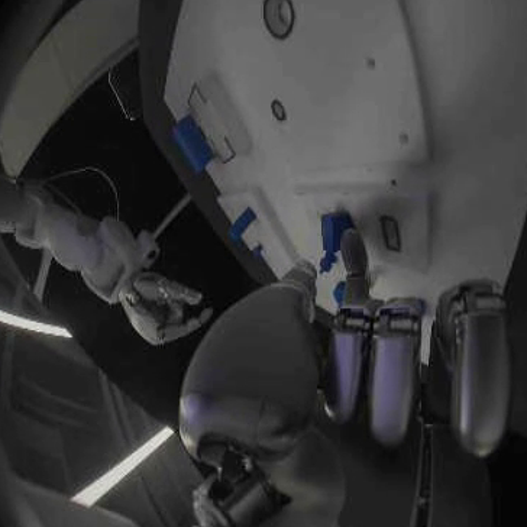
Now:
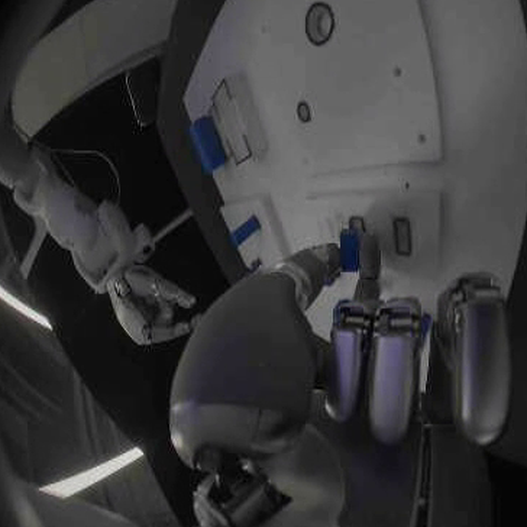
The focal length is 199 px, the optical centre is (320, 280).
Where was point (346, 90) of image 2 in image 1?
[318, 87]
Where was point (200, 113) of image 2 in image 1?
[182, 113]
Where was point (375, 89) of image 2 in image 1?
[348, 84]
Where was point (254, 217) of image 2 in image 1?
[249, 210]
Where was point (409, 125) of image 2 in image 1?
[388, 123]
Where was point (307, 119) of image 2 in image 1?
[283, 117]
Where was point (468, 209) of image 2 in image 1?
[459, 209]
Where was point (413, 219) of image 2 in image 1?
[401, 218]
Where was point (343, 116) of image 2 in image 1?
[318, 115]
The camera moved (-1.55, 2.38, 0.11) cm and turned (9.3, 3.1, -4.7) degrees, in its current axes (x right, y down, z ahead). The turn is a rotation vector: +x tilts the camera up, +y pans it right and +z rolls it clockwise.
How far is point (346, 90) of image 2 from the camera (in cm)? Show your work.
In image 1: (318, 87)
Lens distortion: too large to triangulate
Estimated depth ≈ 9.6 cm
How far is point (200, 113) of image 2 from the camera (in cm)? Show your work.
In image 1: (182, 113)
Lens distortion: too large to triangulate
Estimated depth ≈ 21.3 cm
